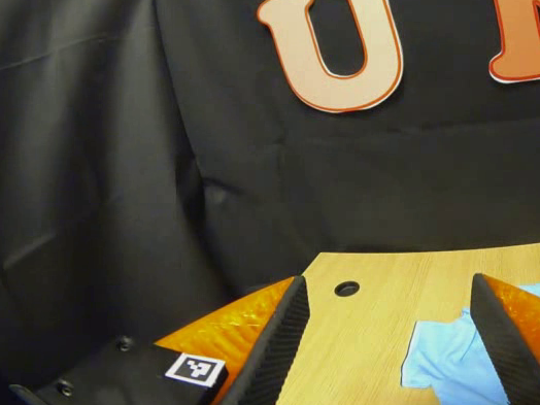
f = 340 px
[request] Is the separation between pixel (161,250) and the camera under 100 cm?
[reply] Yes
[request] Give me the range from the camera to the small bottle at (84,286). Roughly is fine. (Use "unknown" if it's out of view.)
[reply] unknown
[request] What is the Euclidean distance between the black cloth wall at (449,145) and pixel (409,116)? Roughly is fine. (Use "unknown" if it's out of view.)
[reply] ~9 cm
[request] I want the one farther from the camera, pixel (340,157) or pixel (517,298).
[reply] Pixel (340,157)
